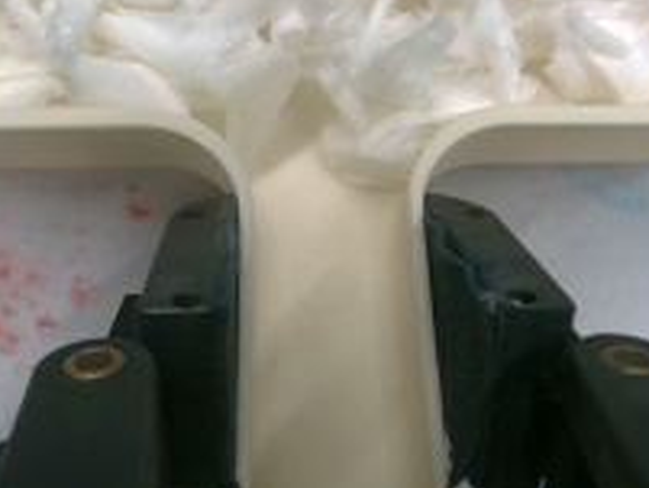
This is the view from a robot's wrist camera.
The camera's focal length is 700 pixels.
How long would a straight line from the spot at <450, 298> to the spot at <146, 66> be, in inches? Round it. 2 inches
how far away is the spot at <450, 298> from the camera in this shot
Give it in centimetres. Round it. 8 centimetres
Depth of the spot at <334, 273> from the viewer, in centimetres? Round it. 10 centimetres
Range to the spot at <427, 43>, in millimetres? 102 millimetres
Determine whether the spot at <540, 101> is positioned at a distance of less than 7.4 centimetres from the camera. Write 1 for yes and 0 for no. 0
